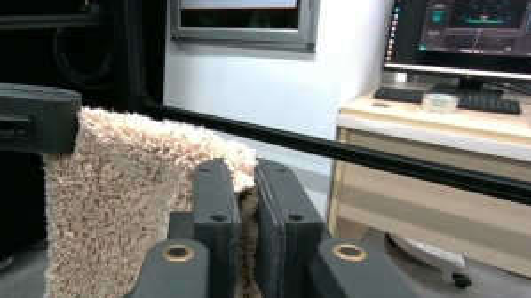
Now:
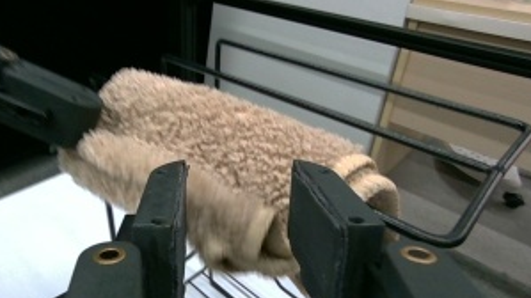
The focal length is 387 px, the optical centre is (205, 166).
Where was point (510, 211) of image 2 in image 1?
[460, 292]
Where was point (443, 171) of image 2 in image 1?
[394, 255]
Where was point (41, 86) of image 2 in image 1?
moved
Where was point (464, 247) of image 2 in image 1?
out of view
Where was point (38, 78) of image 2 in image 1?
moved
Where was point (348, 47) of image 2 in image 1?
[290, 150]
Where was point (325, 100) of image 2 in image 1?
hidden
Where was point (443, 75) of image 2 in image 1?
[376, 173]
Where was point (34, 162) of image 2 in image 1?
out of view
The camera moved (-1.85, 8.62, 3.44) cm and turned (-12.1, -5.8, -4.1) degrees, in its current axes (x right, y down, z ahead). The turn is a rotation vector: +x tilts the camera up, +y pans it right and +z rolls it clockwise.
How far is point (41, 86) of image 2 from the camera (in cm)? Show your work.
Same point in image 1: it moved, so can't triangulate
Estimated depth ≈ 15.9 cm
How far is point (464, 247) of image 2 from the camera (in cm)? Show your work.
Same point in image 1: out of view, so can't triangulate
Estimated depth ≈ 129.8 cm
